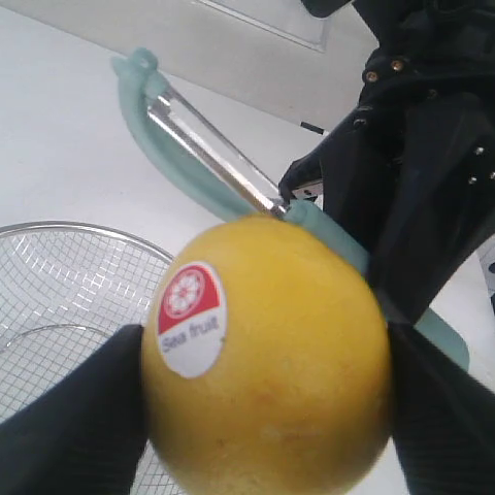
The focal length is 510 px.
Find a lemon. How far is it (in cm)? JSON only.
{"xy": [272, 361], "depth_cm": 9.3}
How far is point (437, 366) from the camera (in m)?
0.09
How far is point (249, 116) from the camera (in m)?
0.74
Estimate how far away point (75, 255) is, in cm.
36.7
